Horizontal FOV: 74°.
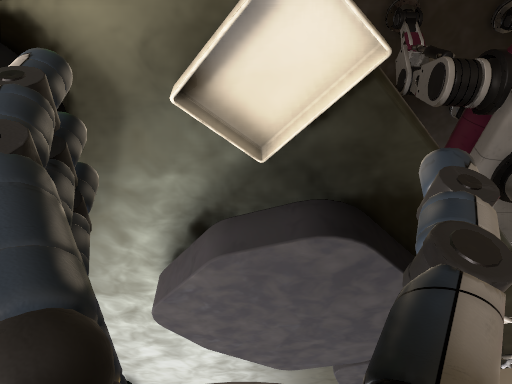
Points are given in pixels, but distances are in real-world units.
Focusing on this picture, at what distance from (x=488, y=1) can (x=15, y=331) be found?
1.310 m

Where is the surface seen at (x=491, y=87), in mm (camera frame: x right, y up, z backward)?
(441, 195, -631)

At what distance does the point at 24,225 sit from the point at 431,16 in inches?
48.53

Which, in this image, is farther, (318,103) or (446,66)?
(446,66)

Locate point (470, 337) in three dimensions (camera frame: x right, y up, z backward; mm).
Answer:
(43, -29, -68)

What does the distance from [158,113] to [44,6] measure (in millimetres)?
136

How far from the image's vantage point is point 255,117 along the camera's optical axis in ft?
1.253

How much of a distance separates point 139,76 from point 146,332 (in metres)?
0.667

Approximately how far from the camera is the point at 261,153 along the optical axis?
1.339ft

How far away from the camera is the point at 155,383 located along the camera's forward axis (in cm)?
110.3

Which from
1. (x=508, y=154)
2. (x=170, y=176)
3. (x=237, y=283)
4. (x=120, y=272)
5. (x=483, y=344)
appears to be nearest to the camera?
(x=483, y=344)

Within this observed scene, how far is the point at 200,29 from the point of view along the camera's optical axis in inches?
12.51

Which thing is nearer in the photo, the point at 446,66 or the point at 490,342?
the point at 490,342

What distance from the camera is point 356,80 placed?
0.328 metres

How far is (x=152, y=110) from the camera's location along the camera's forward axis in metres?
0.379

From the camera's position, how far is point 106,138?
40.6 centimetres

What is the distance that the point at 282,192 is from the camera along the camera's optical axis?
0.474 metres

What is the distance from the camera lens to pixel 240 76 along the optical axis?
1.138 feet

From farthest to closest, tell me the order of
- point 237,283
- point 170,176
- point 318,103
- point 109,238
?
point 109,238, point 237,283, point 170,176, point 318,103

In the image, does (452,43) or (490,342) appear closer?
(490,342)

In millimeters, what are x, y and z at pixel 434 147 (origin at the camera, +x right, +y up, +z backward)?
(224, 56, -422)

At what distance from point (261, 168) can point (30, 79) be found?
35.7cm

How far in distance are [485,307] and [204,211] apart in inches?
17.56
